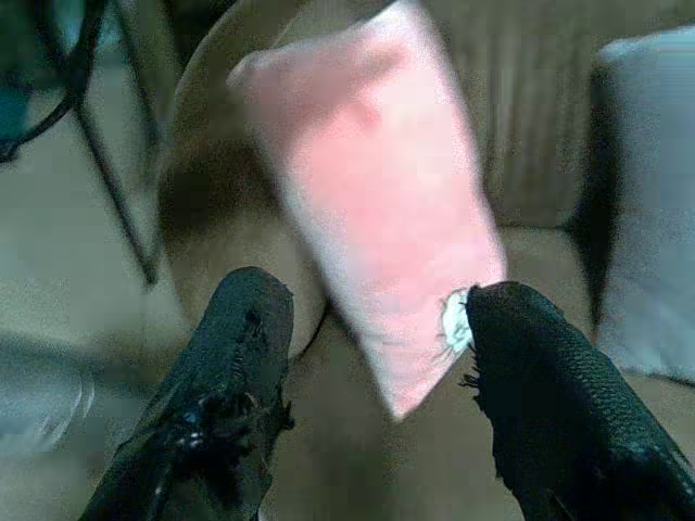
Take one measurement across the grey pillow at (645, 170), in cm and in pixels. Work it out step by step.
True span ≈ 37.8 cm
Edges: (645, 37), (645, 372)
Span in the image = 372 − 37 = 335 px
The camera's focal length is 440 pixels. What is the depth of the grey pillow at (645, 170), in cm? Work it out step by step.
Distance from the camera = focal length × true span / span in the image = 440 × 37.8 / 335 = 49.6 cm
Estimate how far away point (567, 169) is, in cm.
63.2
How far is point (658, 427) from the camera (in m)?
0.060
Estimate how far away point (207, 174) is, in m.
0.407
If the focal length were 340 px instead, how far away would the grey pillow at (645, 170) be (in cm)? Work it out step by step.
Distance from the camera = focal length × true span / span in the image = 340 × 37.8 / 335 = 38.4 cm
